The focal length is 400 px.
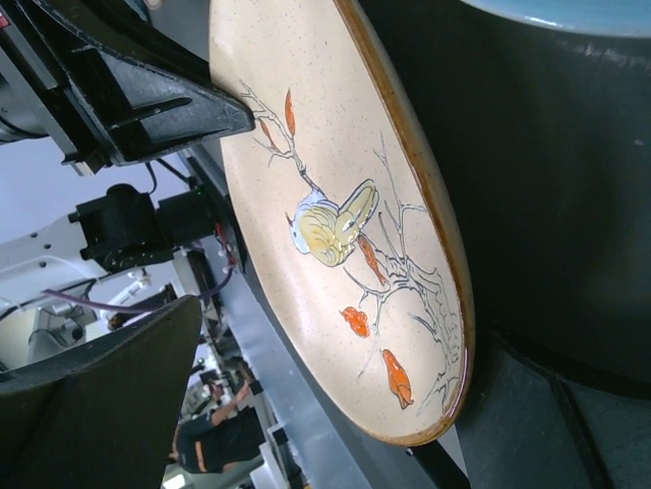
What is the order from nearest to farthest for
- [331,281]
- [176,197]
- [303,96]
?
1. [303,96]
2. [331,281]
3. [176,197]

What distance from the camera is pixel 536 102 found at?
0.287 feet

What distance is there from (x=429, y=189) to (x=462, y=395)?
0.198 feet

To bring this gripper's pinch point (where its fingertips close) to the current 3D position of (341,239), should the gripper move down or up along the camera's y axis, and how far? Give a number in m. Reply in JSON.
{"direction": "up", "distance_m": 0.024}

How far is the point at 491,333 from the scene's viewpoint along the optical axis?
0.10 metres

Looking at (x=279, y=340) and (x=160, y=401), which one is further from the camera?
(x=279, y=340)

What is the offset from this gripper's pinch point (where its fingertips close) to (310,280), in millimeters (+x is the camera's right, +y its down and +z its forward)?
(-5, 0, 95)

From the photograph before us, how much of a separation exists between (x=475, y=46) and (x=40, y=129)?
243 millimetres

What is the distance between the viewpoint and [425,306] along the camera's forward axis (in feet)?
0.42

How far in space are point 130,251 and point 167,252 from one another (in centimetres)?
4.1

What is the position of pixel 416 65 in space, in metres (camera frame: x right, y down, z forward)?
(0.027, -0.053, 0.116)

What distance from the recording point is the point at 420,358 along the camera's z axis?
0.14 metres

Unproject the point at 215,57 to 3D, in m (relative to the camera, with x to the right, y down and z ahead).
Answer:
(-0.059, -0.102, 0.212)

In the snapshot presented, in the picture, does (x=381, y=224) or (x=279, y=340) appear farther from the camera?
(x=279, y=340)

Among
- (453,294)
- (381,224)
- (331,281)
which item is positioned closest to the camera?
(453,294)

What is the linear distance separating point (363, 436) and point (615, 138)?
0.923ft

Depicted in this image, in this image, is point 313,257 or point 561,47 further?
point 313,257

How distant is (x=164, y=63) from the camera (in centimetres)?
20.6

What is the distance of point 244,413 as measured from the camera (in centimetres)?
316.6

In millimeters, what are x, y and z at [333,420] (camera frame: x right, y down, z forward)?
(7, 159, 368)

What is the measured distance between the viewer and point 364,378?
0.652 feet

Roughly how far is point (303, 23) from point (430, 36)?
5.4cm

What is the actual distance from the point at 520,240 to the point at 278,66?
12.4cm

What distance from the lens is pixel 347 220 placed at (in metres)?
0.17

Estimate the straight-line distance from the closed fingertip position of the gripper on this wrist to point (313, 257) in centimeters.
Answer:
7.8

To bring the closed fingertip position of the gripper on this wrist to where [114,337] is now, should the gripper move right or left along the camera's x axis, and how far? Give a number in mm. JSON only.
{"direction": "left", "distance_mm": 49}

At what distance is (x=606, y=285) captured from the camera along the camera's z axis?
0.09 metres
